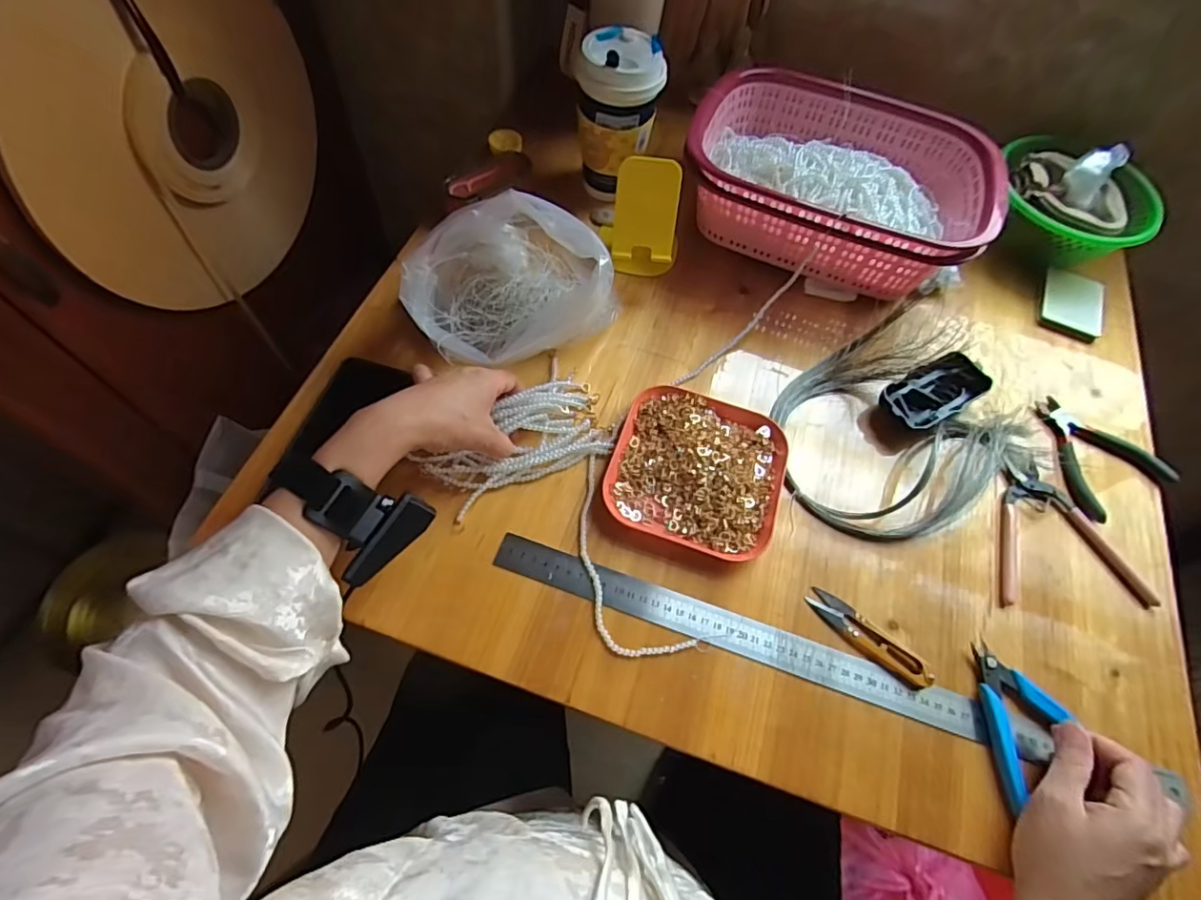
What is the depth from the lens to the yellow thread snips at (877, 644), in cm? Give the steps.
Edge pixels: (809, 595), (931, 687)
True span across the line of sight ≈ 11.8 cm
Apparent span = √((931 - 809)² + (687 - 595)²) = 153 px
Focal length ≈ 560 px
Distance from the camera = focal length × true span / apparent span = 560 × 11.8 / 153 = 43.2 cm
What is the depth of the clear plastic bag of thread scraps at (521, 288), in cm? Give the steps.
Edge pixels: (401, 278), (614, 278)
True span across the line of sight ≈ 18.8 cm
Apparent span = 614 - 401 = 213 px
Distance from the camera = focal length × true span / apparent span = 560 × 18.8 / 213 = 49.4 cm
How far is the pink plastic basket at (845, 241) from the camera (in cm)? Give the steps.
Edge pixels: (686, 139), (1000, 233)
True span across the line of sight ≈ 35.5 cm
Apparent span = √((1000 - 686)² + (233 - 139)²) = 328 px
Distance from the camera = focal length × true span / apparent span = 560 × 35.5 / 328 = 60.6 cm
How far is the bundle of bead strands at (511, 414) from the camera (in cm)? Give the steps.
Edge pixels: (423, 472), (593, 396)
True span across the line of sight ≈ 15.8 cm
Apparent span = √((593 - 423)² + (472 - 396)²) = 186 px
Distance from the camera = focal length × true span / apparent span = 560 × 15.8 / 186 = 47.6 cm
